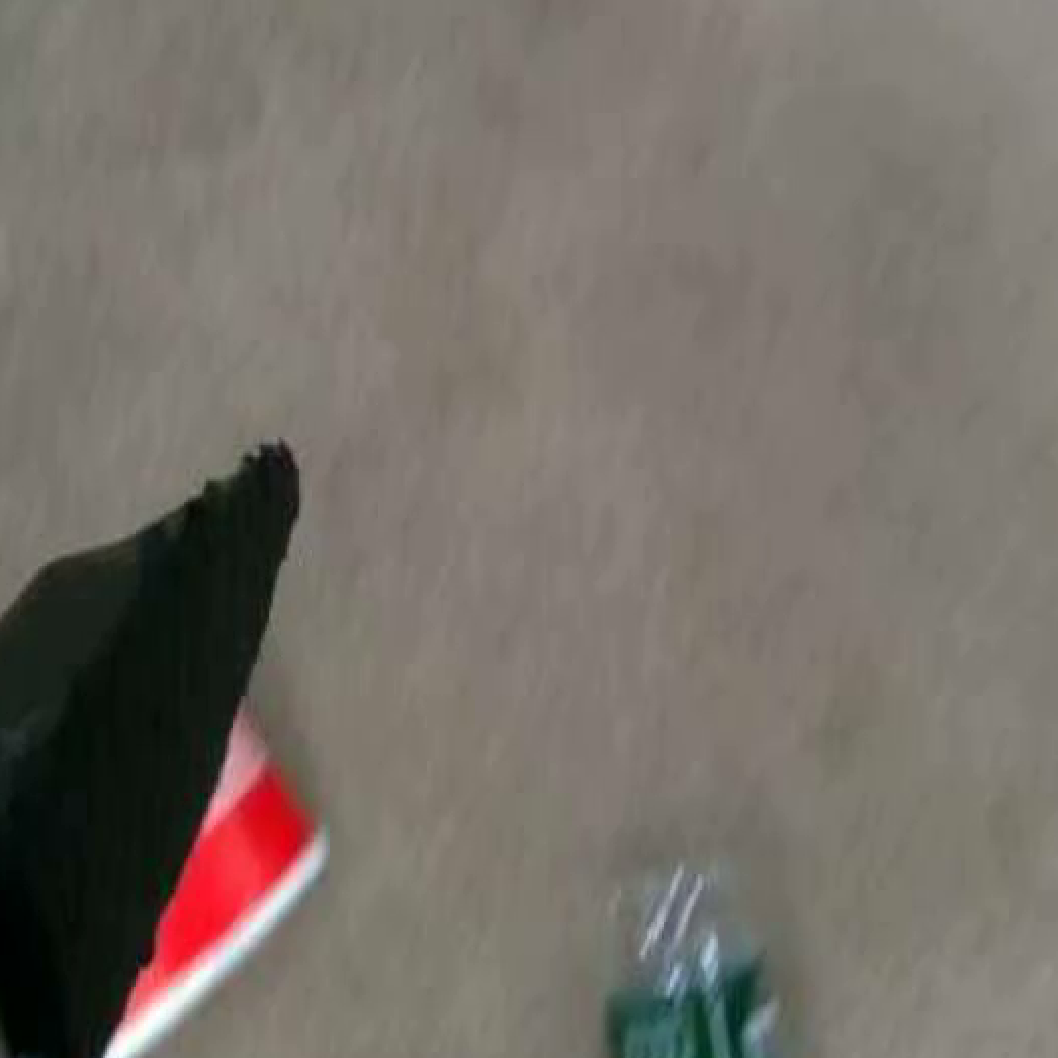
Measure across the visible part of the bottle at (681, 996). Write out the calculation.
True size ≈ 5.4 cm
Endpoints: (607, 996), (771, 996)
Size in the image = 771 - 607 = 164 px
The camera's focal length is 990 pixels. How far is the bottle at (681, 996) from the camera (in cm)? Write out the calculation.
Depth = focal length * true size / size in the image = 990 * 5.4 / 164 = 32.6 cm
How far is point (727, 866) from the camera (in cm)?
38.4
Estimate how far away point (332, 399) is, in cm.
40.0
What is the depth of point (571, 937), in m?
0.365
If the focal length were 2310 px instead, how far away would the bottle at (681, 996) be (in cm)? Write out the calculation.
Depth = focal length * true size / size in the image = 2310 * 5.4 / 164 = 76.1 cm
